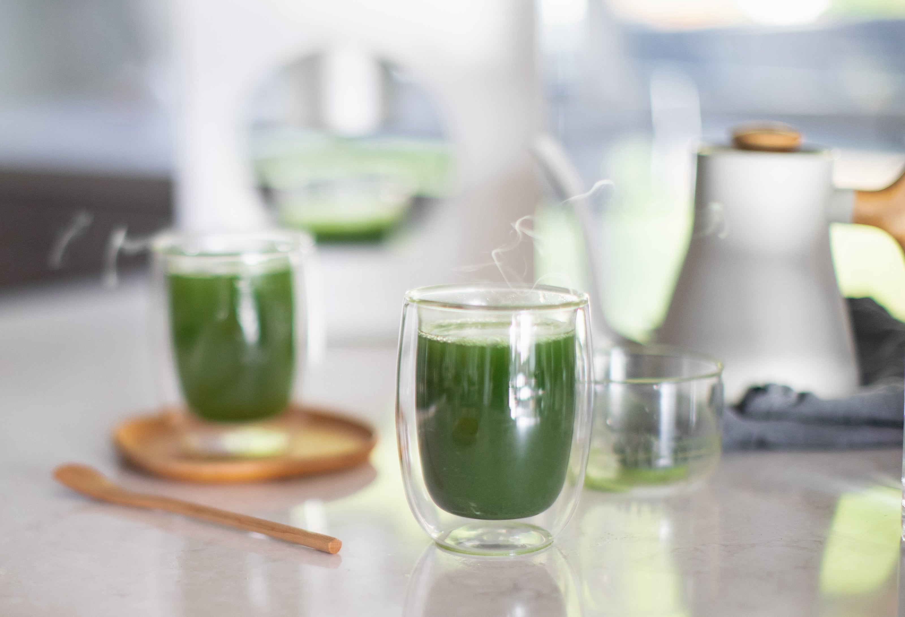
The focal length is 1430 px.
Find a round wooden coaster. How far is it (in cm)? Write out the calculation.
Pixel: (298, 457)
Opposite edges: (118, 450), (375, 442)
Size in the image = sqrt((375 - 118)**2 + (450 - 442)**2) = 257 px
Real size ~ 14.1 cm
Depth = focal length * real size / size in the image = 1430 * 14.1 / 257 = 78.5 cm
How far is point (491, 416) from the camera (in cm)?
61.2
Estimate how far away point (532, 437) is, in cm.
61.8
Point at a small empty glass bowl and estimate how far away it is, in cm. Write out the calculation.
Pixel: (654, 419)
Opposite edges: (619, 489), (688, 354)
Size in the image = sqrt((688 - 619)**2 + (489 - 354)**2) = 152 px
Real size ~ 7.4 cm
Depth = focal length * real size / size in the image = 1430 * 7.4 / 152 = 69.6 cm
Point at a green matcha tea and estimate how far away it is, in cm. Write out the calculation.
Pixel: (495, 418)
Opposite edges: (493, 519), (495, 324)
Size in the image = sqrt((495 - 493)**2 + (519 - 324)**2) = 195 px
Real size ~ 8.4 cm
Depth = focal length * real size / size in the image = 1430 * 8.4 / 195 = 61.6 cm
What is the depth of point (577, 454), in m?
0.644
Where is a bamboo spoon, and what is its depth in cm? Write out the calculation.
Pixel: (189, 509)
Opposite edges: (53, 474), (338, 547)
Size in the image = sqrt((338 - 53)**2 + (547 - 474)**2) = 294 px
Real size ~ 14.1 cm
Depth = focal length * real size / size in the image = 1430 * 14.1 / 294 = 68.6 cm
